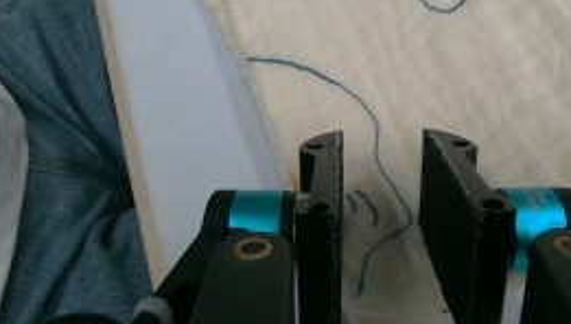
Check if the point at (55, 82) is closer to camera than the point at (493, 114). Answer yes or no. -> no
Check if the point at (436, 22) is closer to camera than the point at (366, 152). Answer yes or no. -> no
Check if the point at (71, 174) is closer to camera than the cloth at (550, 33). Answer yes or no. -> no
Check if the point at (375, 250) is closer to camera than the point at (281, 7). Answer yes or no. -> yes
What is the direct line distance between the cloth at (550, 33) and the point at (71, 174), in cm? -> approx. 24.0 cm
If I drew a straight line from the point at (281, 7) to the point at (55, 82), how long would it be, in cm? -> approx. 20.0 cm
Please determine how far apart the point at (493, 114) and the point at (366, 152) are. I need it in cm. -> approx. 3.6 cm
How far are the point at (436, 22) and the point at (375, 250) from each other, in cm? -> approx. 7.1 cm
